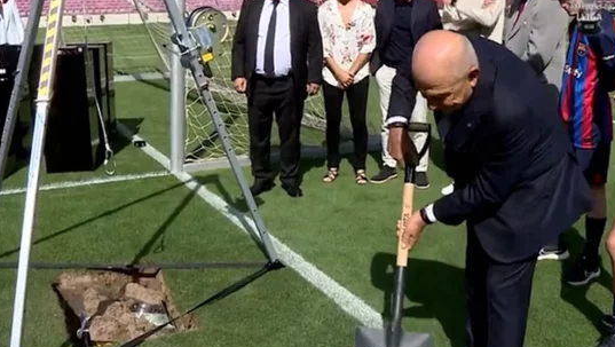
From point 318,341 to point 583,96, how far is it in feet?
6.95

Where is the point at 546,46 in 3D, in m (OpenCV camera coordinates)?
(1.60, -0.85, 5.18)

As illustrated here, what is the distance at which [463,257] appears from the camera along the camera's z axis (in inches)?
219

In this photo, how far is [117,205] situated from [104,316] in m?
2.22

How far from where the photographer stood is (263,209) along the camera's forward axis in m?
6.51

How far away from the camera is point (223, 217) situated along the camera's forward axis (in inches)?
245

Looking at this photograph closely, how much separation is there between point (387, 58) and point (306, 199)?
1.49 metres

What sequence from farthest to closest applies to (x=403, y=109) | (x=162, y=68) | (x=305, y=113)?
1. (x=162, y=68)
2. (x=305, y=113)
3. (x=403, y=109)

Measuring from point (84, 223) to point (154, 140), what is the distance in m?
3.23

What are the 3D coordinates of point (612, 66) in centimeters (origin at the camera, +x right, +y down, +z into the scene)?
(168, -59, 425)

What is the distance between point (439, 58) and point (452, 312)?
2326 mm

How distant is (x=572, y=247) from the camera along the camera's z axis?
575 centimetres

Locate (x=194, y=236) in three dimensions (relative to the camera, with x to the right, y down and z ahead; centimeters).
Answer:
(-85, 47, 577)

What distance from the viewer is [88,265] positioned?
5113 millimetres

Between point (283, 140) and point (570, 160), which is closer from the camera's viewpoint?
point (570, 160)

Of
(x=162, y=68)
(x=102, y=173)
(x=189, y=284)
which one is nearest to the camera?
(x=189, y=284)

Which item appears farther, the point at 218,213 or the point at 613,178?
the point at 613,178

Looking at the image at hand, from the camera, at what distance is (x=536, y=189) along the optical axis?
310cm

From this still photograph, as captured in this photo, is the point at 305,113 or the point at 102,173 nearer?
the point at 102,173

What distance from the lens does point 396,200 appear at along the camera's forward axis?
686cm

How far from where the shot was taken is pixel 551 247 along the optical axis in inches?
213

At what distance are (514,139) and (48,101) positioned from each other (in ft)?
6.79

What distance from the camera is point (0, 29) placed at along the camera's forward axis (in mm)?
10792
